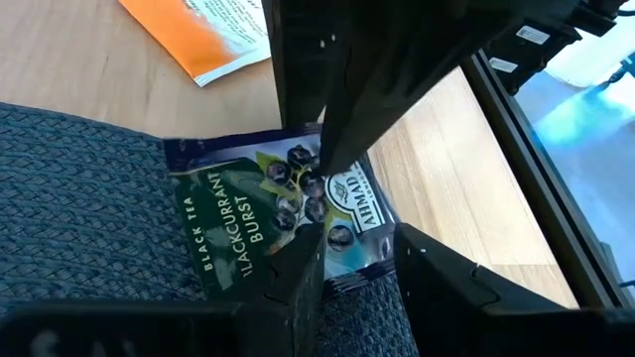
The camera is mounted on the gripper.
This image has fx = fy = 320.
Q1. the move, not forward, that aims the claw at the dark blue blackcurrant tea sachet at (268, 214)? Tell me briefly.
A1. The offset is 29mm left and 4mm up.

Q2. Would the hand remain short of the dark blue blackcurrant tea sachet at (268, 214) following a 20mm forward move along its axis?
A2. No.

